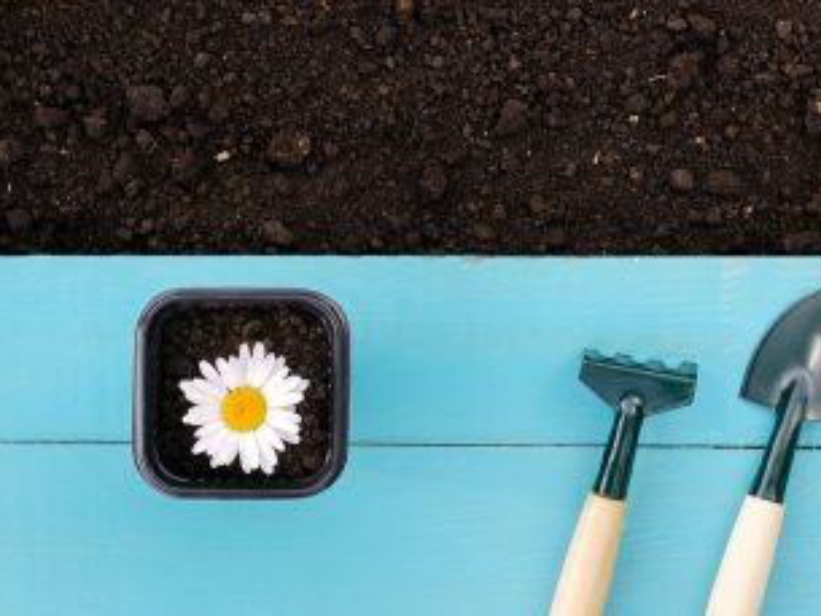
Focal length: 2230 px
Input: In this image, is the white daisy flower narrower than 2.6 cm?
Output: No.
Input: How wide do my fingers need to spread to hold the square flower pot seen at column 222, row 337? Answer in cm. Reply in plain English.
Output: roughly 8 cm
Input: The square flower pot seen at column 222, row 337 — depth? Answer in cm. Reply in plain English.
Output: Roughly 82 cm from the viewpoint.
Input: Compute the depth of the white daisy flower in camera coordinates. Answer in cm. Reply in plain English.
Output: Looks like 78 cm.
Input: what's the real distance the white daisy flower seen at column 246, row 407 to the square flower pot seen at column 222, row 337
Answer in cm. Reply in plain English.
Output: ~5 cm
